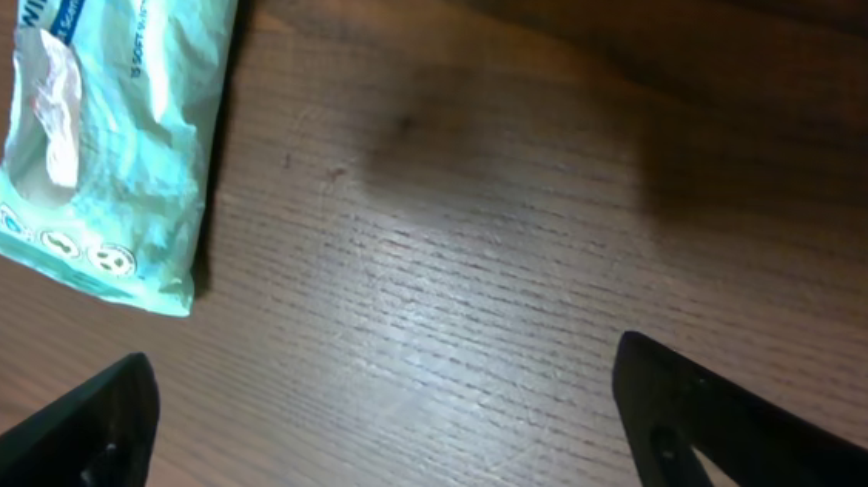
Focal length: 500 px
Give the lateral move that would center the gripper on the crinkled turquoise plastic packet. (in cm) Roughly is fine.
left by 8

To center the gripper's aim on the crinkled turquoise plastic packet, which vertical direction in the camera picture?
up

